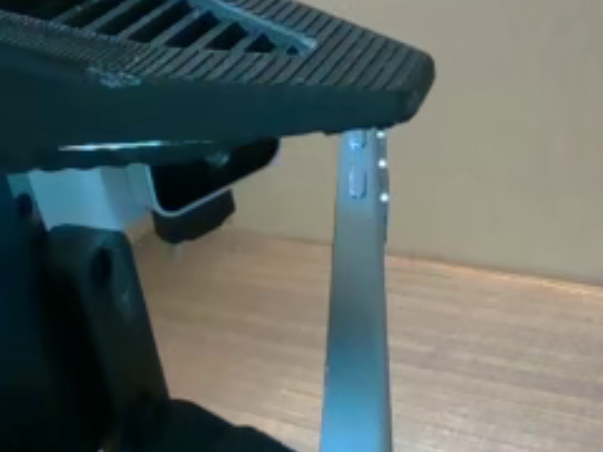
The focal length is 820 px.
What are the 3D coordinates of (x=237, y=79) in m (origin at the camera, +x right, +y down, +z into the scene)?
(-0.007, -0.017, 0.097)

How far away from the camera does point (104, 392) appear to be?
0.579ft

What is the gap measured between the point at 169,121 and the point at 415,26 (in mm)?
464

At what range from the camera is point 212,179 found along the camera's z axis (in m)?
0.210

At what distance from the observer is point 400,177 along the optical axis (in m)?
0.628

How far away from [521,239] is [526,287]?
0.036 meters

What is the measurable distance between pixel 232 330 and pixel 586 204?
0.308m

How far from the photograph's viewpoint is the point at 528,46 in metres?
0.488

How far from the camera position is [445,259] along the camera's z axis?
2.146ft

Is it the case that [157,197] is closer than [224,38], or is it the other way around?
[224,38]

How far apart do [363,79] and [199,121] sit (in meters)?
0.020

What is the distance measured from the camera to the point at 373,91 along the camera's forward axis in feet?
0.324

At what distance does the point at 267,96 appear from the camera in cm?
9.7

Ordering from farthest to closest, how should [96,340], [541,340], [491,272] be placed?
[491,272]
[541,340]
[96,340]

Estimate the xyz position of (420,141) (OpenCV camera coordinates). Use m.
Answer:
(0.088, -0.060, 0.593)

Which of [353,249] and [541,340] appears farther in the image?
[541,340]

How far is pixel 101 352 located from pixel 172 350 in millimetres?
530

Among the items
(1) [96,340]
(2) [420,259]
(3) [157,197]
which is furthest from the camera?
(2) [420,259]

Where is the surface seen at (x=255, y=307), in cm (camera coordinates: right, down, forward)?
(-3.8, 7.1, 70.2)

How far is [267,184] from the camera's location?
753mm

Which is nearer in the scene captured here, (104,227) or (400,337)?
(104,227)

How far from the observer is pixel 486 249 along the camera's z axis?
2.020 ft
